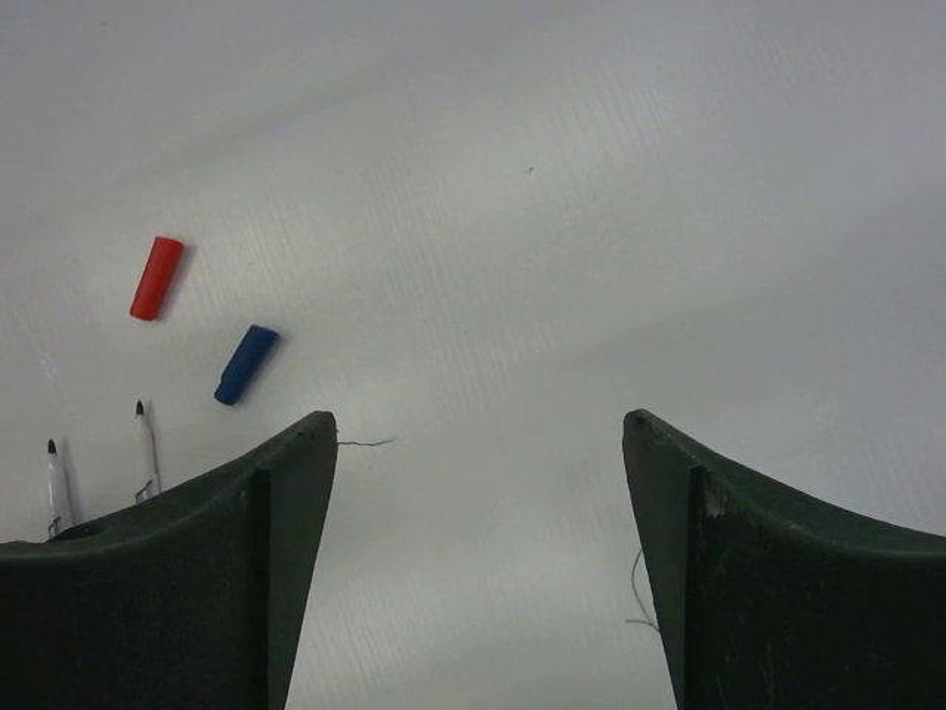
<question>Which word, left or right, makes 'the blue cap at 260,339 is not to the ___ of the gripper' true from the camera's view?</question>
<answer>right</answer>
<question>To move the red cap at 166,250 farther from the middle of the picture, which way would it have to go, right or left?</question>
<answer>left</answer>
